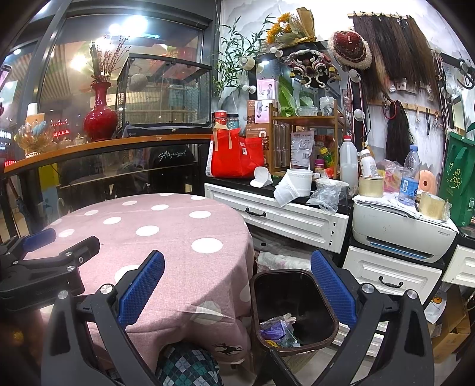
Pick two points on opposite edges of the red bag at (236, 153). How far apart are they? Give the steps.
Real size ~ 30.5 cm
Endpoints: (209, 149), (263, 157)
Size in pixels = sqrt((263 - 209)**2 + (157 - 149)**2) = 55 px
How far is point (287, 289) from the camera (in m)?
0.56
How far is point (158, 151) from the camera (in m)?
1.43
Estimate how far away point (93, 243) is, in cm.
12.7
